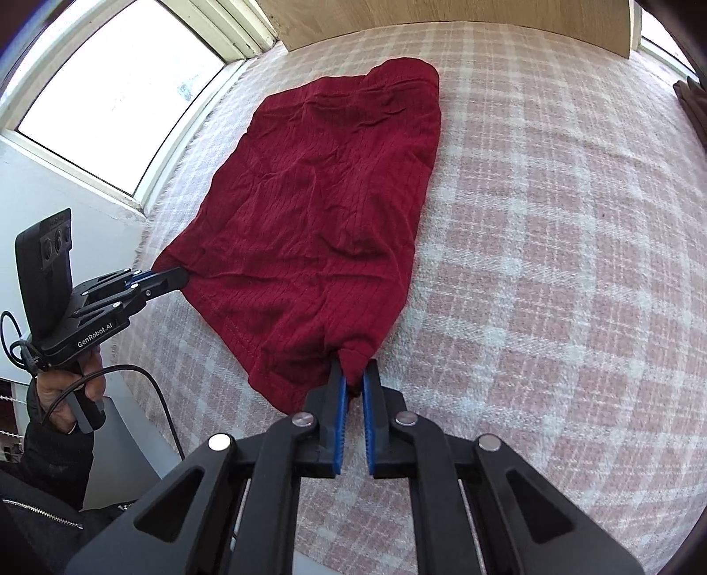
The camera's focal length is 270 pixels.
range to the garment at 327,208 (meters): 0.163
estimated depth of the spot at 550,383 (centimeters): 10.8
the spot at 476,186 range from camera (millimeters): 148
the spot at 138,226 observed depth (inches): 12.5
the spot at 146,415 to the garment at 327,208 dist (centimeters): 31.3
